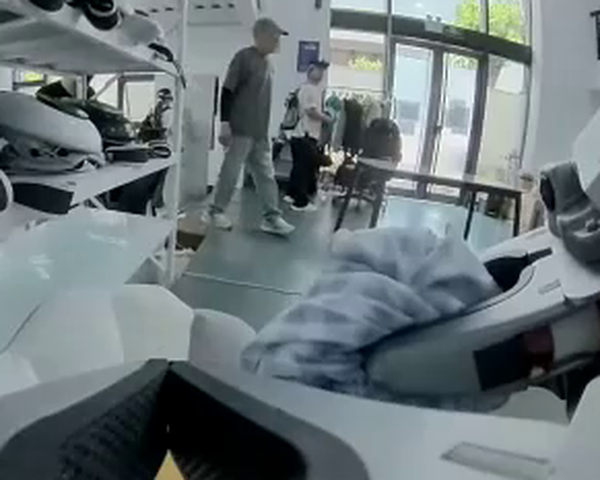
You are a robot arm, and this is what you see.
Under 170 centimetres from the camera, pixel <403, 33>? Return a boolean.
False
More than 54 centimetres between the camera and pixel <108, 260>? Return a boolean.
True
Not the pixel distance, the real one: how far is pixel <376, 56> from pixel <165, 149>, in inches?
They're about 170.8 inches apart.
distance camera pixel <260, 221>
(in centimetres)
Roughly 304.8 centimetres.
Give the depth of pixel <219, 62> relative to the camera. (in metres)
Roughly 3.838 metres.
